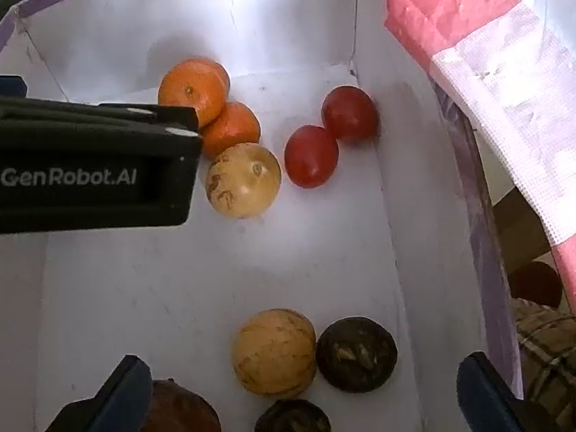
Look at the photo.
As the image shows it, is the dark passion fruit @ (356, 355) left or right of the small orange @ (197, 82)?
right

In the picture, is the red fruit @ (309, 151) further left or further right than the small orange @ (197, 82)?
right

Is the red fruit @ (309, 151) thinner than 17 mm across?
no

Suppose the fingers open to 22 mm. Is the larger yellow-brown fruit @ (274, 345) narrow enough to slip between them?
no

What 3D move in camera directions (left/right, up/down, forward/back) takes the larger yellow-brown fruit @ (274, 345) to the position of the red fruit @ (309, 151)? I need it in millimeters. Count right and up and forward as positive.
[17, 105, 45]

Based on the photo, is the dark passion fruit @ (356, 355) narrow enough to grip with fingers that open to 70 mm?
yes

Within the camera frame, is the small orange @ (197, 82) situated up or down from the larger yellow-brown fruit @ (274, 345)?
up

